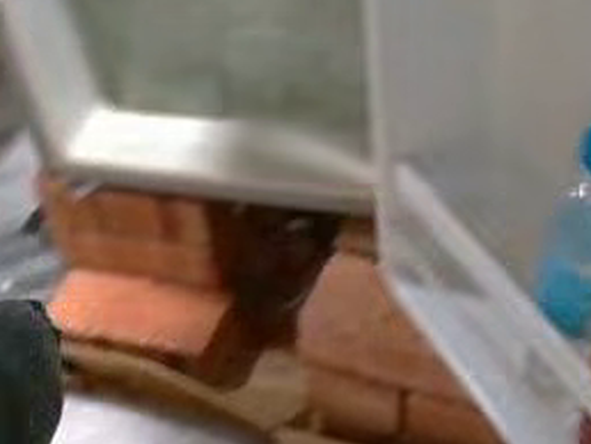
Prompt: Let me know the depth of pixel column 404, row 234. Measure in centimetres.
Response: 69.1 centimetres

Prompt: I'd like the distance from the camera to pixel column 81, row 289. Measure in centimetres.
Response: 109.4 centimetres

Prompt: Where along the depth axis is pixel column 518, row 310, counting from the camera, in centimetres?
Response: 56.9 centimetres

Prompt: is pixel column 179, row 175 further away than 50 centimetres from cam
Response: yes

